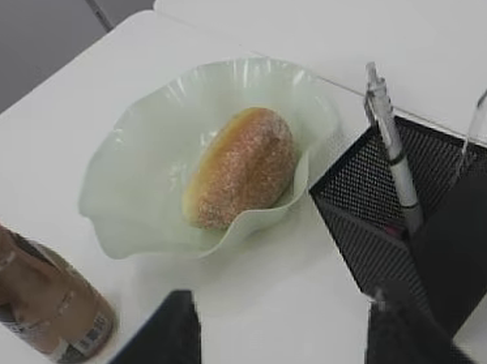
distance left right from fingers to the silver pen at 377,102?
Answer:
2.4 inches right.
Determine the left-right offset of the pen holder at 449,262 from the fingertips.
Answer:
3.8 inches right.
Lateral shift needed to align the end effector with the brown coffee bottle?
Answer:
6.3 inches left.
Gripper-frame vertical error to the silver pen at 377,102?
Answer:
1.7 inches down.
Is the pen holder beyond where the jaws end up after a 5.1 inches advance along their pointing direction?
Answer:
Yes.
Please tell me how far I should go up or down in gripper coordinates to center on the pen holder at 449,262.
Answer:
4.6 inches down.
